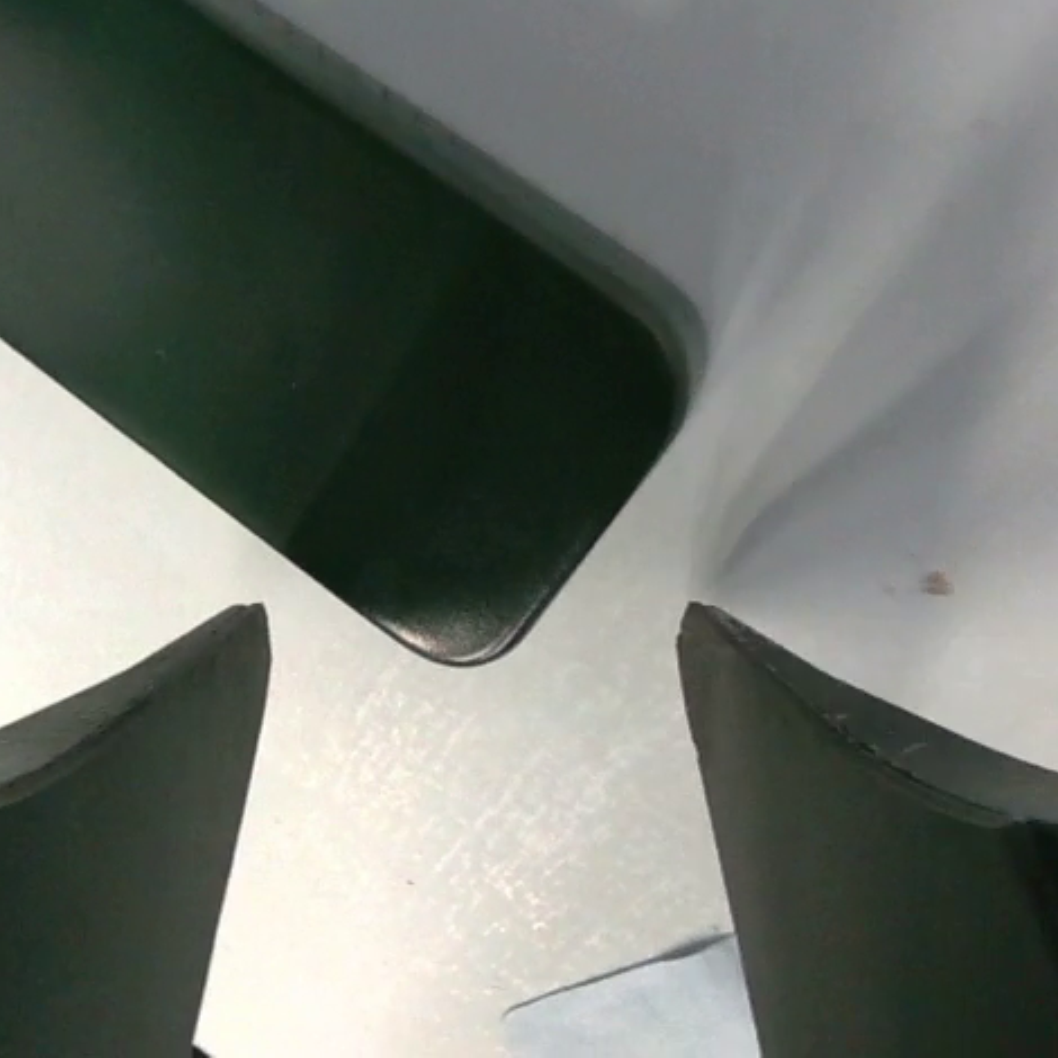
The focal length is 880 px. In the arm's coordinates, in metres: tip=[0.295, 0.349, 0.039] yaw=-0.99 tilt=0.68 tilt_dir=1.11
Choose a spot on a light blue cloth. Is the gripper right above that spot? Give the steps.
Light blue cloth: at (676, 1007)
Where the gripper would land: (471, 623)
Gap right in the image ≈ 0.035 m
Gap up in the image ≈ -0.098 m
Image right, in the arm's axes = (cos(yaw), sin(yaw)) = (cos(-0.99), sin(-0.99)) = (0.549, -0.836)
Image up, in the arm's axes = (-sin(yaw), cos(yaw)) = (0.836, 0.549)
Move = gap right * image right + gap up * image up = 0.035 * (0.549, -0.836) + (-0.098) * (0.836, 0.549) = (-0.063, -0.083) m
Target = tip + move = (0.295, 0.349) + (-0.063, -0.083) = (0.232, 0.266) m
Distance to move = sqrt((-0.063)^2 + (-0.083)^2) = 0.104 m
Lined up (within 0.02 m)? 0.104 >= 0.02, so no
